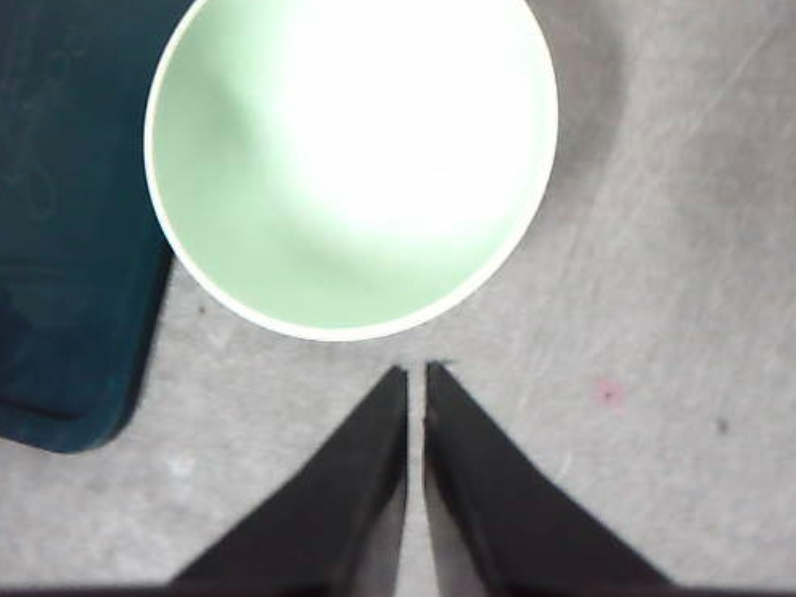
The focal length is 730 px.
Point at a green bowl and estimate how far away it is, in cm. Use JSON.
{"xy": [351, 123], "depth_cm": 28.9}
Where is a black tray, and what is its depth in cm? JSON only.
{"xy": [39, 119], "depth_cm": 31.2}
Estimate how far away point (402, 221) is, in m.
0.28
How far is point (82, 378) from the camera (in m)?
0.29
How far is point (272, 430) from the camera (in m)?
0.28
